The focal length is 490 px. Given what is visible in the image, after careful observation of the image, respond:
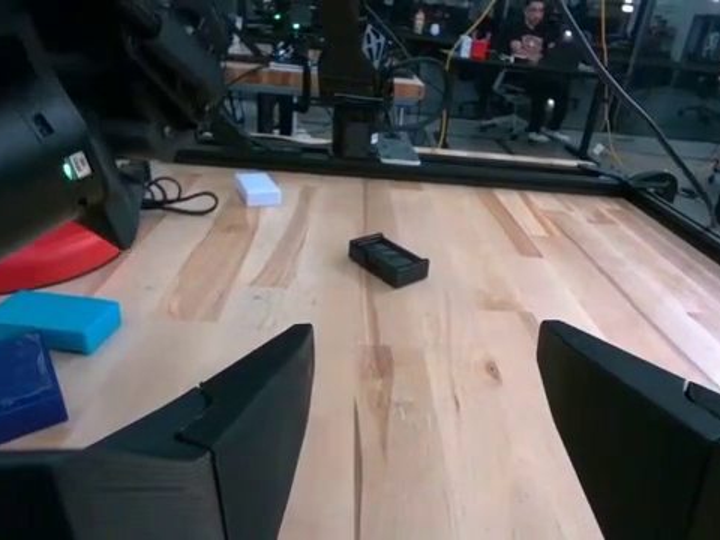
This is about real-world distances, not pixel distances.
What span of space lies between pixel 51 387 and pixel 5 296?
0.439 ft

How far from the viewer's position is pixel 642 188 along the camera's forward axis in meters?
0.606

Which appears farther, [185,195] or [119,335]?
[185,195]

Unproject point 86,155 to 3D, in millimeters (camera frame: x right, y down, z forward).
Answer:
(-88, -37, 163)

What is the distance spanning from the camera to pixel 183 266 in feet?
1.254

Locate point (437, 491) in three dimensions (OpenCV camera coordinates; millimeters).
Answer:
(35, 99, 217)

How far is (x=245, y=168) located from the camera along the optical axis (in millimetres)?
608

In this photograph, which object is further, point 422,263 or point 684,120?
point 684,120

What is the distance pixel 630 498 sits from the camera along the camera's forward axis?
0.072 metres

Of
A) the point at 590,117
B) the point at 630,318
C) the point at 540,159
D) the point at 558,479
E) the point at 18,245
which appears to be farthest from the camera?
the point at 590,117

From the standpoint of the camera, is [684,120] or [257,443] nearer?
[257,443]

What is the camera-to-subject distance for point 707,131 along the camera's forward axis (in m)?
3.561

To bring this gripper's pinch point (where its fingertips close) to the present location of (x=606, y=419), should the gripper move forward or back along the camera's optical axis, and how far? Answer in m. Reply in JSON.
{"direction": "back", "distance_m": 0.031}

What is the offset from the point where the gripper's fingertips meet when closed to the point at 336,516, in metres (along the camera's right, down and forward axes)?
(-0.027, 0.084, 0.095)

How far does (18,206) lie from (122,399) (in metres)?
0.135

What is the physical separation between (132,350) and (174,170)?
1.127ft

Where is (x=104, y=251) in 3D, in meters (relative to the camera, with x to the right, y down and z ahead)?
(-0.187, -0.014, 0.372)

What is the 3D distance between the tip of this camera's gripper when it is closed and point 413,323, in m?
0.228

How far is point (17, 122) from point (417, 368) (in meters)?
0.221

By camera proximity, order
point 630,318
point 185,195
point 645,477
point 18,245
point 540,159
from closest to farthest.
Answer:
point 645,477
point 18,245
point 630,318
point 185,195
point 540,159

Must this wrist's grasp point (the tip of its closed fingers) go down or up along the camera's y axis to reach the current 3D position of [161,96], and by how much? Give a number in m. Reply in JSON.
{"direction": "up", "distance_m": 0.083}

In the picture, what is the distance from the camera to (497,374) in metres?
0.290

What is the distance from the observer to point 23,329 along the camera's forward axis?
0.280 m

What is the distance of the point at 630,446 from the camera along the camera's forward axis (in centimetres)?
7.2

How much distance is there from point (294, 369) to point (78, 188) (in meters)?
0.117

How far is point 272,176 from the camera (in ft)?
1.945
